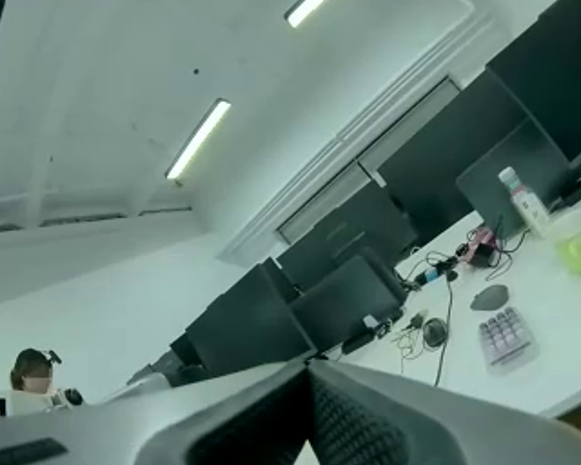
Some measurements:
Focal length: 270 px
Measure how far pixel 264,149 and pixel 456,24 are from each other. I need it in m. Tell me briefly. The estimated distance from pixel 456,24 to pixel 264,149 is 3.03 m.
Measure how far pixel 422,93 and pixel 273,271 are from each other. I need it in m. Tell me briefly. The estimated distance from pixel 273,271 to pixel 422,93 is 3.37 m.
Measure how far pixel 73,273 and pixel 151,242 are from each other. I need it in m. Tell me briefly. The estimated distance from pixel 151,242 to pixel 73,273 is 1.21 m.
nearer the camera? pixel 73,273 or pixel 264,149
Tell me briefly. Of the two, pixel 73,273 and pixel 264,149, the one nearest the camera is pixel 73,273.
